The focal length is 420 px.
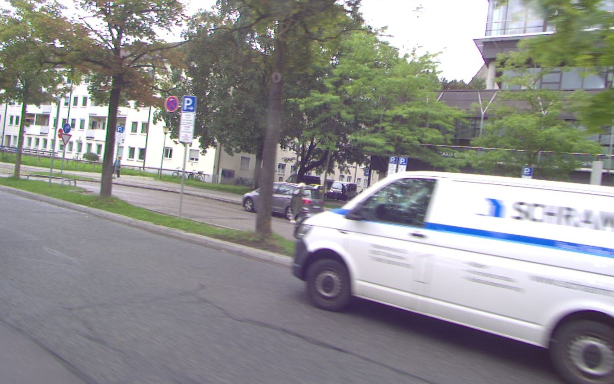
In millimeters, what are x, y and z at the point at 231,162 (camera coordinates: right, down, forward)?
(-7897, -2962, 44681)

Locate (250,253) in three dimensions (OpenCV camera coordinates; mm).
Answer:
(-1177, 1244, 8875)

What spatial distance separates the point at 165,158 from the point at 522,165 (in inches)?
1495

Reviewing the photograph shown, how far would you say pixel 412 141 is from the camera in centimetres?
2227

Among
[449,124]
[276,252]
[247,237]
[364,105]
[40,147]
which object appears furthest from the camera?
[40,147]

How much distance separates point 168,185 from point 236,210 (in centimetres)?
1075

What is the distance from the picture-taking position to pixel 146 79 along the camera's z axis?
13.6 meters

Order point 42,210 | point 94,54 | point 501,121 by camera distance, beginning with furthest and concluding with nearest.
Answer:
1. point 501,121
2. point 94,54
3. point 42,210

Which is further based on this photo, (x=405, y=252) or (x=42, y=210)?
(x=42, y=210)

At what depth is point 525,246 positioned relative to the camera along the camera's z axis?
4.14m

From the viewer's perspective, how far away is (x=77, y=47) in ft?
43.6

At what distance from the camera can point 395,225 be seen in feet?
16.4

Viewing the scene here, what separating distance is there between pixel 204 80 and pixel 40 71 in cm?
1116

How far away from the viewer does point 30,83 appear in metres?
17.6

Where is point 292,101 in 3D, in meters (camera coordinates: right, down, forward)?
(-0.87, -5.44, 26.30)

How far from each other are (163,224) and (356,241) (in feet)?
23.9

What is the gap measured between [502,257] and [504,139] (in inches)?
710

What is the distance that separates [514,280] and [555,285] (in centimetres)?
37

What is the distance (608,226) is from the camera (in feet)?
12.5

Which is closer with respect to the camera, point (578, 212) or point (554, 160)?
point (578, 212)

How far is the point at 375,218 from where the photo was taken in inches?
202

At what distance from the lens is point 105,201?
44.1 ft

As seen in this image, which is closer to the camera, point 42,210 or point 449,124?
point 42,210
